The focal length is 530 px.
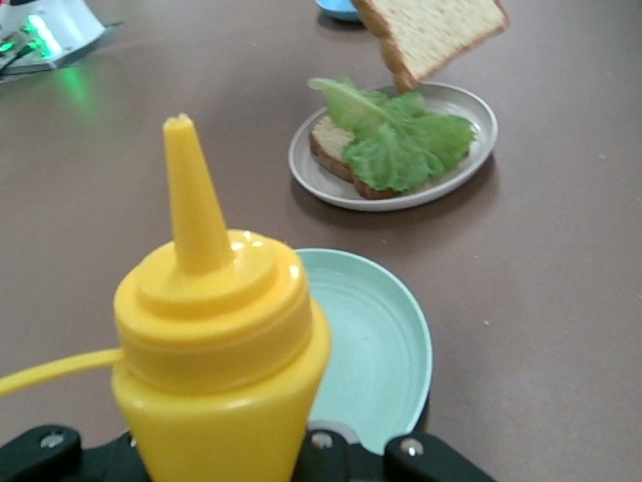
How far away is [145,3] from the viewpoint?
114.5 centimetres

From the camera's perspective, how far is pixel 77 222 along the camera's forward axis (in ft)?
1.887

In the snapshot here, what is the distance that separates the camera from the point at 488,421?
12.81 inches

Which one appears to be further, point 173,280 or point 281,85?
point 281,85

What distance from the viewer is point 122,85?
82.7 centimetres

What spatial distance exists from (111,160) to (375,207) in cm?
38.2

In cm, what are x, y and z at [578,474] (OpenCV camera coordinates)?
(13.6, 12.4, 29.6)

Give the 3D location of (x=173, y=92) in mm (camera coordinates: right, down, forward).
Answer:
(-220, -221, 765)

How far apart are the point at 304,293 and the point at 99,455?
0.190 feet

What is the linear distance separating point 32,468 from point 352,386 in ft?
0.899

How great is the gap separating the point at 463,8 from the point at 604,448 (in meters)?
0.369

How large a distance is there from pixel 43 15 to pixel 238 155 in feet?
2.152

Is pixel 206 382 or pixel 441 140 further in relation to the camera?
pixel 441 140

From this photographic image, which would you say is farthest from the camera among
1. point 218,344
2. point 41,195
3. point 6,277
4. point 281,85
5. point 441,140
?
point 281,85

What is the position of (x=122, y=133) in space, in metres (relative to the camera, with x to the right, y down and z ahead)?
(-0.273, -0.148, 0.706)

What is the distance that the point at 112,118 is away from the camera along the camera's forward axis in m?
0.750

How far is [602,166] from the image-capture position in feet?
1.500

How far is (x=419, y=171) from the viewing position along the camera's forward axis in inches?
18.04

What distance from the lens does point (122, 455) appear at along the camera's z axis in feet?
0.364

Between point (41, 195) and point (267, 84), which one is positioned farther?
point (267, 84)

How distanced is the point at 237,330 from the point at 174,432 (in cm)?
2.1

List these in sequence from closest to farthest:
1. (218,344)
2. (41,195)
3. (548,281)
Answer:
1. (218,344)
2. (548,281)
3. (41,195)

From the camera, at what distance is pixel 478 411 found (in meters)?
0.331
